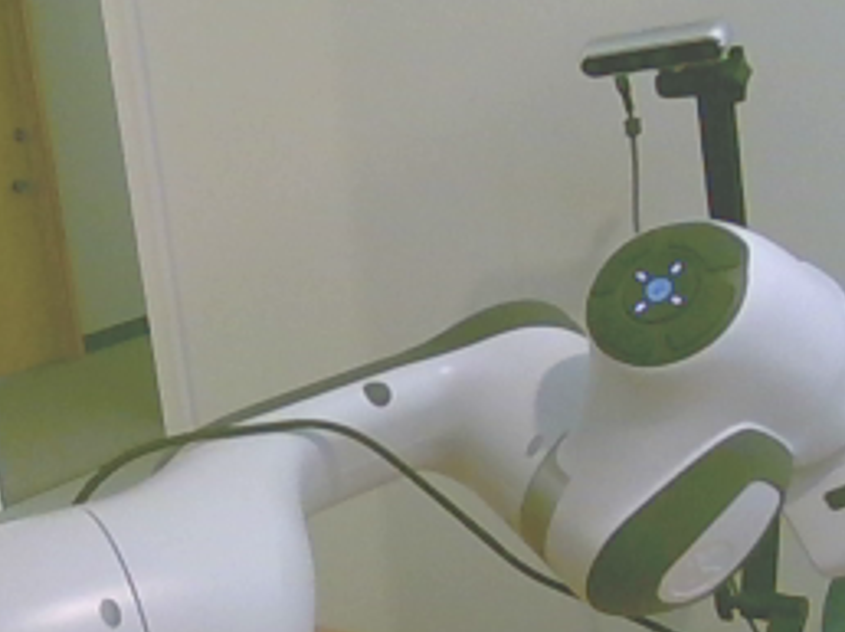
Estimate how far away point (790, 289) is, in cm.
51.5
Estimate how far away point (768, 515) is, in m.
0.551
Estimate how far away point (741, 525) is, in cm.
54.5
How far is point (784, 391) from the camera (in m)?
0.529
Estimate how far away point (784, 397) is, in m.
0.532
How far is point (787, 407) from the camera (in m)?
0.537
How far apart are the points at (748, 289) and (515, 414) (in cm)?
12.5
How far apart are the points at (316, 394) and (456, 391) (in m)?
0.075
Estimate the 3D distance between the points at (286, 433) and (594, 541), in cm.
14.1
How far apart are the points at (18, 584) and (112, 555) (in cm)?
3.5
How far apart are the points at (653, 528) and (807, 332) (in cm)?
10.1
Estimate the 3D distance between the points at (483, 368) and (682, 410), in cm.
11.5
